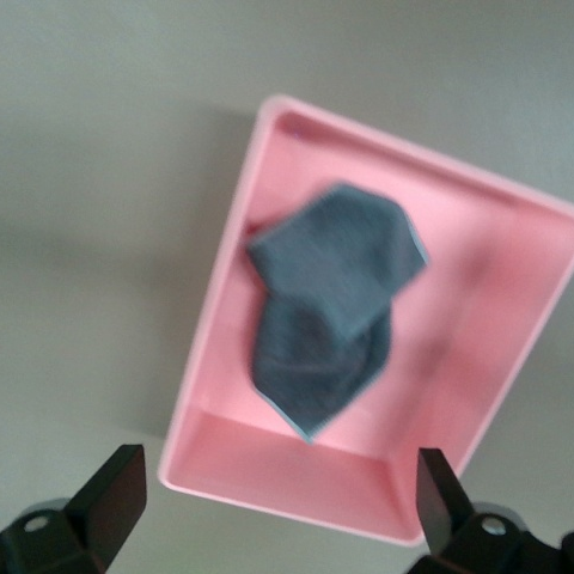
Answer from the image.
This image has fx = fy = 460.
bin (x, y) ... (289,484)
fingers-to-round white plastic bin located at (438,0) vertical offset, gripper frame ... Can't see any round white plastic bin
